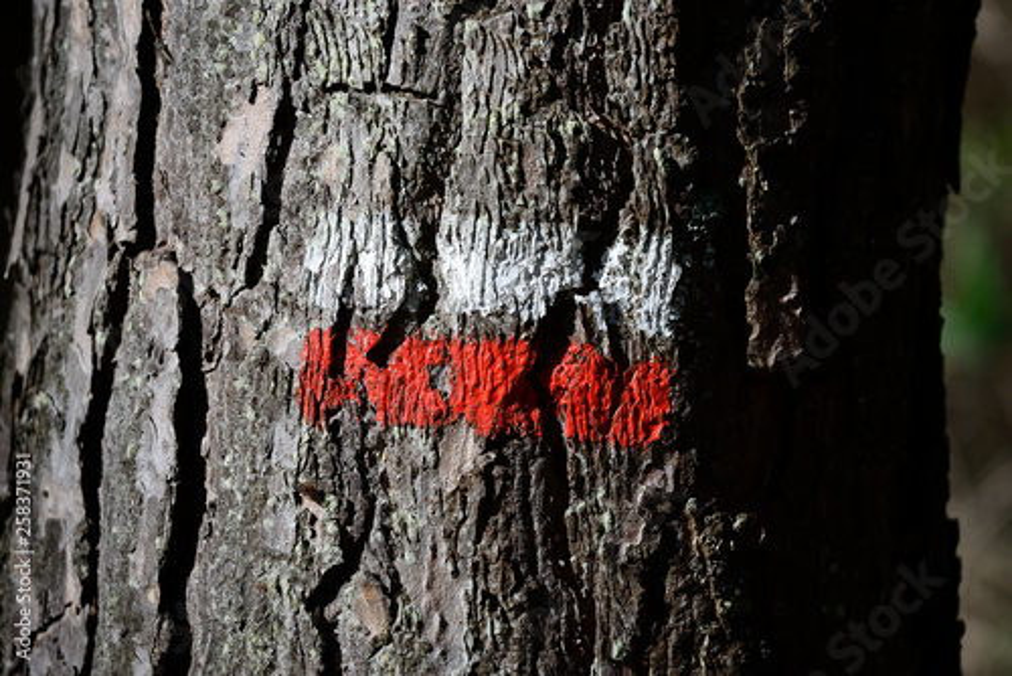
Measured in 3D, the distance from the spot at pixel 614,496 to the painted trail marker seen at 484,389 is 48 mm.
Seen from the camera, the painted trail marker seen at 484,389 lies at a depth of 466 mm.
Measured from the camera, the spot at pixel 614,496 is 468 mm away.
